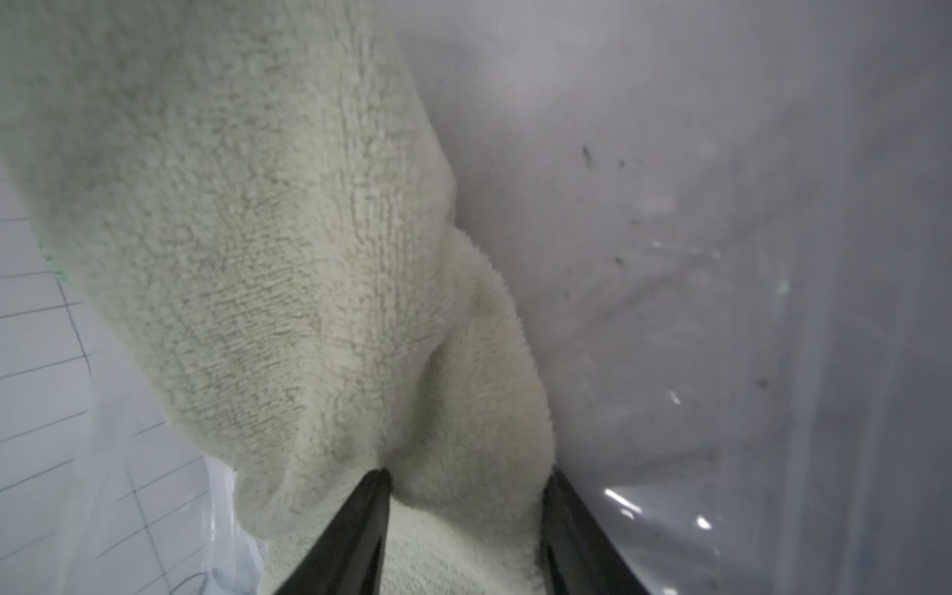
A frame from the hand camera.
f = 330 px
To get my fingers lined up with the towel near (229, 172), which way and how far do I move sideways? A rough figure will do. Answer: From here, 5 cm to the left.
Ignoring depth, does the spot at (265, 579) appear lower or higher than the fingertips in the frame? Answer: The spot at (265, 579) is lower in the frame.
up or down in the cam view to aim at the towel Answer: Up, as the camera sees it.
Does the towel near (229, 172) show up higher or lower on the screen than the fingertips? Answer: In the image, the towel near (229, 172) appears higher than the fingertips.
